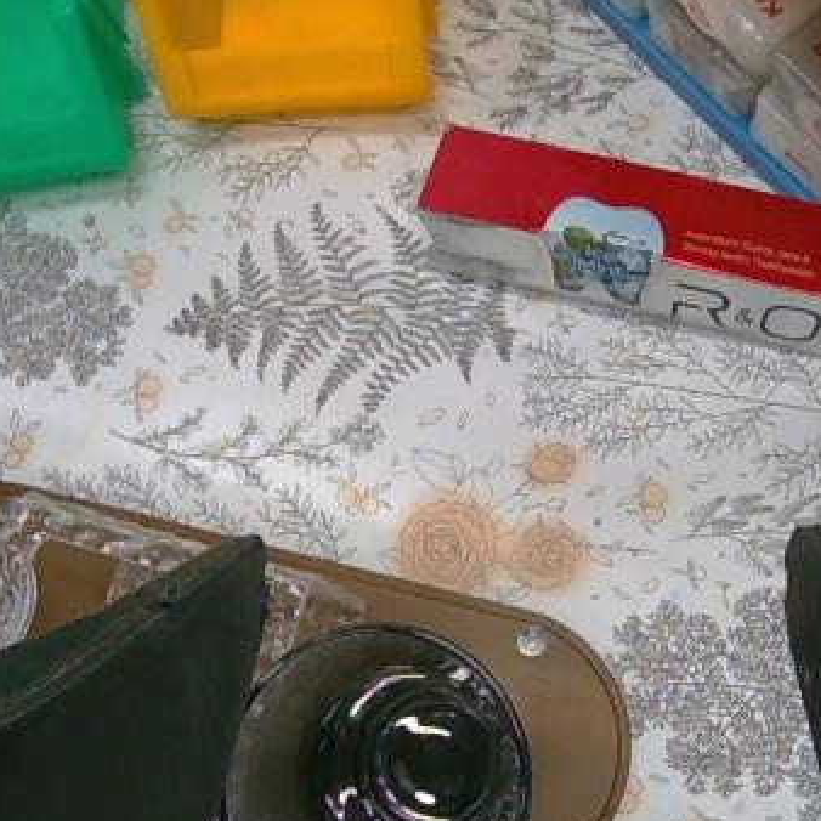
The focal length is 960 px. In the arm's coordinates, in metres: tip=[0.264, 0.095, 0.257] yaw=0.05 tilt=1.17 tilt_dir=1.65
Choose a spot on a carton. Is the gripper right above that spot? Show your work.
Carton: pixel (654, 244)
Going straight down, the gripper lands at: (565, 657)
Offset right in the image ≈ 0.037 m
Offset up in the image ≈ 0.157 m
Image right, in the arm's axes = (cos(yaw), sin(yaw)) = (cos(0.05), sin(0.05)) = (0.999, 0.050)
Image up, in the arm's axes = (-sin(yaw), cos(yaw)) = (-0.050, 0.999)
Move = offset right · image right + offset up · image up = 0.037 · (0.999, 0.050) + 0.157 · (-0.050, 0.999) = (0.029, 0.159) m
Target = tip + move = (0.264, 0.095) + (0.029, 0.159) = (0.293, 0.254) m
Length of the move = √(0.029² + 0.159²) = 0.162 m
Lined up (within 0.02 m)? 0.162 ≥ 0.02, so no
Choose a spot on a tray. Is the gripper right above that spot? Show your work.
Tray: pixel (569, 698)
Going straight down, the gripper lands at: (565, 657)
Offset right in the image ≈ 0.002 m
Offset up in the image ≈ -0.015 m
Image right, in the arm's axes = (cos(yaw), sin(yaw)) = (cos(0.05), sin(0.05)) = (0.999, 0.050)
Image up, in the arm's axes = (-sin(yaw), cos(yaw)) = (-0.050, 0.999)
Move = offset right · image right + offset up · image up = 0.002 · (0.999, 0.050) + (-0.015) · (-0.050, 0.999) = (0.003, -0.015) m
Target = tip + move = (0.264, 0.095) + (0.003, -0.015) = (0.267, 0.080) m
Length of the move = √(0.003² + (-0.015)²) = 0.015 m
Lined up (within 0.02 m)? 0.015 < 0.02, so yes
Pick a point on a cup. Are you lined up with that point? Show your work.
Cup: pixel (375, 778)
Going straight down, the gripper lands at: (565, 657)
Offset right in the image ≈ -0.056 m
Offset up in the image ≈ -0.041 m
Image right, in the arm's axes = (cos(yaw), sin(yaw)) = (cos(0.05), sin(0.05)) = (0.999, 0.050)
Image up, in the arm's axes = (-sin(yaw), cos(yaw)) = (-0.050, 0.999)
Move = offset right · image right + offset up · image up = -0.056 · (0.999, 0.050) + (-0.041) · (-0.050, 0.999) = (-0.054, -0.044) m
Target = tip + move = (0.264, 0.095) + (-0.054, -0.044) = (0.210, 0.051) m
Length of the move = √((-0.054)² + (-0.044)²) = 0.070 m
Lined up (within 0.02 m)? 0.070 ≥ 0.02, so no
